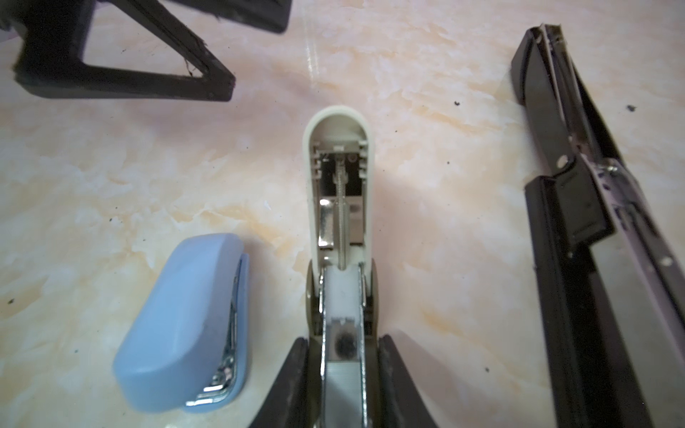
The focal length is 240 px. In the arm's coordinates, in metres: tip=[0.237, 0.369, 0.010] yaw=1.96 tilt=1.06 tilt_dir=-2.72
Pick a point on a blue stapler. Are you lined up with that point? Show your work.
Blue stapler: at (186, 322)
Where the gripper would land, going straight down: (337, 350)
Offset right in the picture ≈ -0.046 m
Offset up in the picture ≈ 0.005 m
Picture right, in the arm's axes = (cos(yaw), sin(yaw)) = (cos(1.96), sin(1.96)) = (-0.379, 0.925)
Picture up, in the arm's axes = (-sin(yaw), cos(yaw)) = (-0.925, -0.379)
Move = offset right * picture right + offset up * picture up = -0.046 * (-0.379, 0.925) + 0.005 * (-0.925, -0.379) = (0.013, -0.044) m
Target = tip + move = (0.237, 0.369) + (0.013, -0.044) = (0.250, 0.325) m
Length of the move = sqrt(0.013^2 + (-0.044)^2) = 0.046 m
Lined up (within 0.02 m)? 0.046 >= 0.02, so no
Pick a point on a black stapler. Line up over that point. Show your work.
Black stapler: at (578, 222)
Where the gripper would land, going straight down: (337, 350)
Offset right in the picture ≈ 0.107 m
Offset up in the picture ≈ 0.045 m
Picture right, in the arm's axes = (cos(yaw), sin(yaw)) = (cos(1.96), sin(1.96)) = (-0.379, 0.925)
Picture up, in the arm's axes = (-sin(yaw), cos(yaw)) = (-0.925, -0.379)
Move = offset right * picture right + offset up * picture up = 0.107 * (-0.379, 0.925) + 0.045 * (-0.925, -0.379) = (-0.082, 0.082) m
Target = tip + move = (0.237, 0.369) + (-0.082, 0.082) = (0.155, 0.451) m
Length of the move = sqrt((-0.082)^2 + 0.082^2) = 0.116 m
Already lined up (within 0.02 m)? 0.116 >= 0.02, so no
